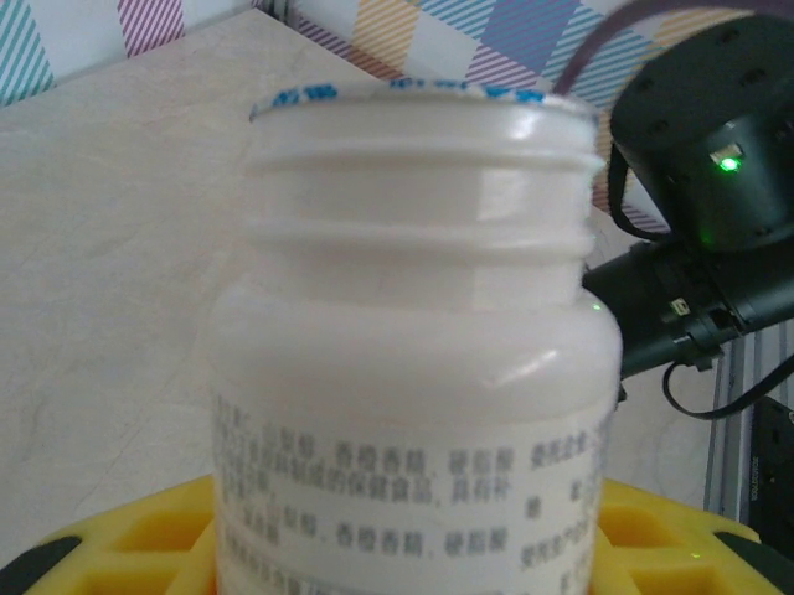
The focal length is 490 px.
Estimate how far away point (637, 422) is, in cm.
42.6
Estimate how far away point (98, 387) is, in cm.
32.6
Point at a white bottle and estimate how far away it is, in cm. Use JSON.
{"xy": [410, 372], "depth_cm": 4.7}
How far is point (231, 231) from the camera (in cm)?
43.1
